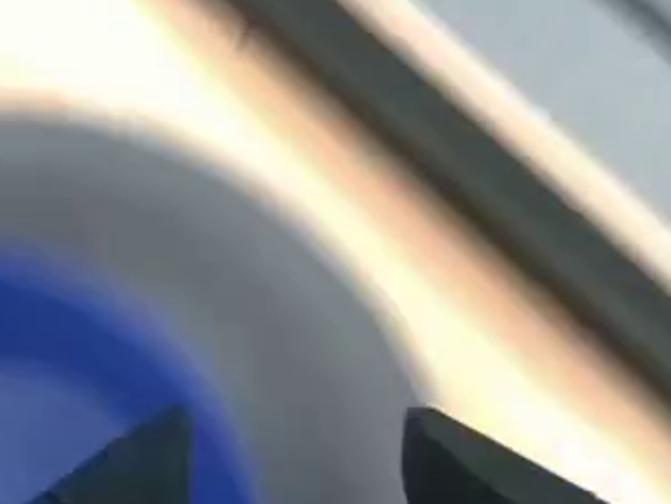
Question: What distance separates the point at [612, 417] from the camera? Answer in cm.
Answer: It's roughly 19.1 cm from the lens.

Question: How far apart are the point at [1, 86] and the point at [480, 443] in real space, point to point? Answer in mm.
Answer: That's roughly 158 mm.

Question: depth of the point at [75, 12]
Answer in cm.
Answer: 19.7 cm, roughly.

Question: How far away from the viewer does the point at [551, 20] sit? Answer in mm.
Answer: 1046 mm from the camera.

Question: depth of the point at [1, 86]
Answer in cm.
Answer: Roughly 18.4 cm from the viewpoint.

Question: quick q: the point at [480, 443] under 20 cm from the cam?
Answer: yes

